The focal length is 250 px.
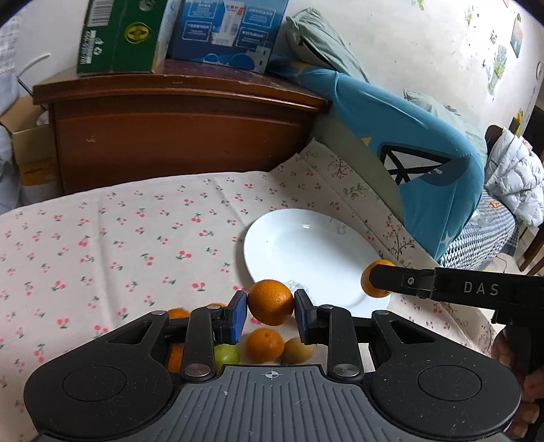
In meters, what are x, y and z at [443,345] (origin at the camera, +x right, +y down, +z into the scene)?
(0.054, 0.035, 0.062)

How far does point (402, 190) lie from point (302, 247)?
159mm

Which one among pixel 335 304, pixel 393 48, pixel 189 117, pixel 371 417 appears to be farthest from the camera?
pixel 393 48

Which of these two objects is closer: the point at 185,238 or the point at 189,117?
the point at 185,238

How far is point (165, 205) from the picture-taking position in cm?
32.2

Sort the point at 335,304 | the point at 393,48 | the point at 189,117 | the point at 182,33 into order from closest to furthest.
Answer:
the point at 335,304
the point at 189,117
the point at 182,33
the point at 393,48

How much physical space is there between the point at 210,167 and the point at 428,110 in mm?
941

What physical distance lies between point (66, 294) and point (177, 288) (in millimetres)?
123

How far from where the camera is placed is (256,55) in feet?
1.536

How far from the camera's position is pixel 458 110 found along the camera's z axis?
1078 millimetres

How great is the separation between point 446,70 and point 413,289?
1.413 meters

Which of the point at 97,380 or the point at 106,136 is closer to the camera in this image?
the point at 97,380

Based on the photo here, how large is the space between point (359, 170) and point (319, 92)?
0.607 ft

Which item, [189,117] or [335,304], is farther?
[189,117]

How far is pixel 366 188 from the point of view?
0.370 meters

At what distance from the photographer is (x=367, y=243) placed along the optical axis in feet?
1.221

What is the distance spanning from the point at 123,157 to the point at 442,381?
42.5 centimetres

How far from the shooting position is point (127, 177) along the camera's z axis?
1.167ft

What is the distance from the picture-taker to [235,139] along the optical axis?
40.1cm

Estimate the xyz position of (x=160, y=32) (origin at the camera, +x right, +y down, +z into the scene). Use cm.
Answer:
(-14.3, -25.8, 22.4)

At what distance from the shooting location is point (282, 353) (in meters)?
0.212

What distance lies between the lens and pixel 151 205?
31.3 centimetres

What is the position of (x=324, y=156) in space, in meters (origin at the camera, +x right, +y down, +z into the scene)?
(0.092, -0.138, 0.431)
